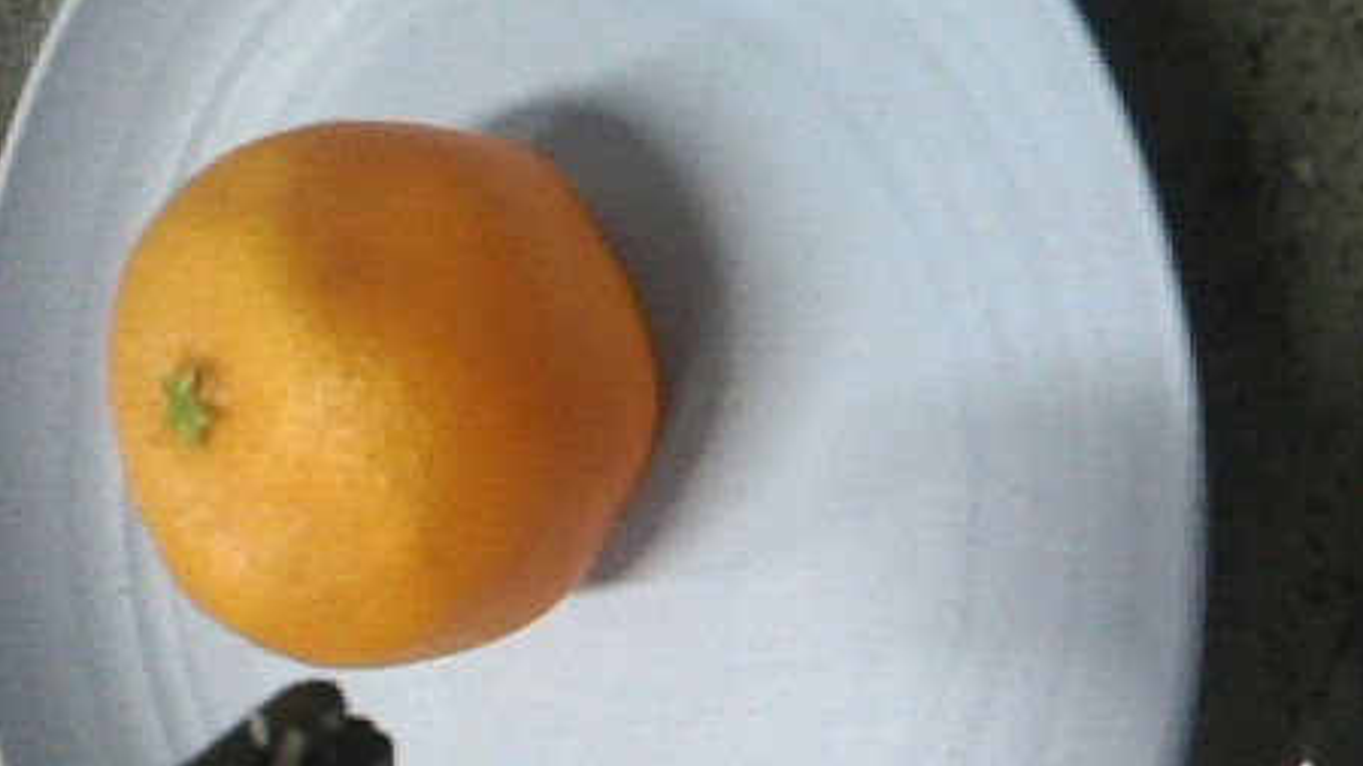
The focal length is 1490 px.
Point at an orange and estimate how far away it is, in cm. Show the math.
Location: (386, 376)
Edges: (317, 124), (448, 650)
Span in pixels = sqrt((448 - 317)^2 + (650 - 124)^2) = 542 px
Physical span ≈ 6.9 cm
Depth = focal length * physical span / span in pixels = 1490 * 6.9 / 542 = 19.0 cm
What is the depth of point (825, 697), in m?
0.207
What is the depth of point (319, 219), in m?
0.181
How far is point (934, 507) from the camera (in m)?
0.198
